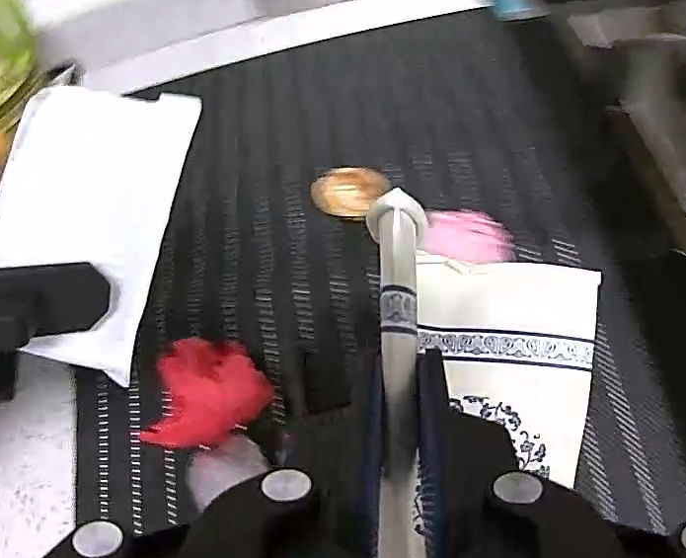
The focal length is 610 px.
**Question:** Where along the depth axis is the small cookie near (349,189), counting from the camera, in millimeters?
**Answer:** Approximately 336 mm.

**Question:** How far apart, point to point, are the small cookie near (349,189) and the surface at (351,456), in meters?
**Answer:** About 0.255 m.

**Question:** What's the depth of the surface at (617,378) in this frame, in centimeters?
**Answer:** 26.6 cm from the camera.

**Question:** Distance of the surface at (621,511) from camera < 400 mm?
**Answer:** Yes

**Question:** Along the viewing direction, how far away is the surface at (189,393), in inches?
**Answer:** Looks like 10.4 in.

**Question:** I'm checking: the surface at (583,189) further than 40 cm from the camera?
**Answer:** No

